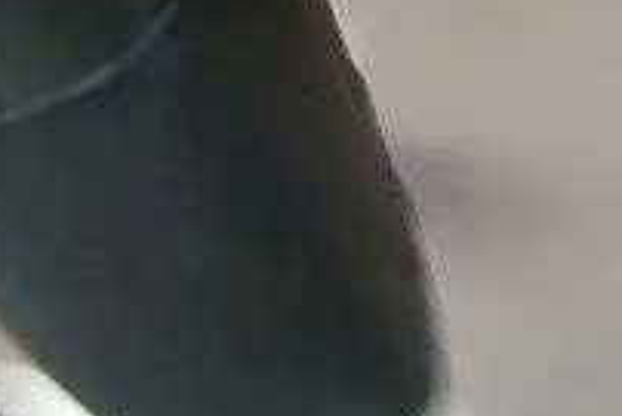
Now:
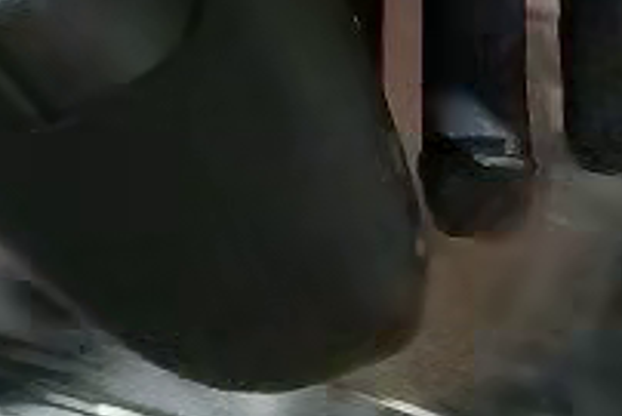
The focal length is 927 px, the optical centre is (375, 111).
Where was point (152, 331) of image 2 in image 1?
on the gripper
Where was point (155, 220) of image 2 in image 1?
on the gripper
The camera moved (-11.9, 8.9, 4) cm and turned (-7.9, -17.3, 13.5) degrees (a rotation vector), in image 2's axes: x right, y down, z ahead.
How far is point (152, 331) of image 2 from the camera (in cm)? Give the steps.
In image 1: it moves with the camera, so can't triangulate
Depth by eye ≈ 8.3 cm
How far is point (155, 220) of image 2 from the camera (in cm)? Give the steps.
In image 1: it moves with the camera, so can't triangulate
Depth by eye ≈ 7.0 cm
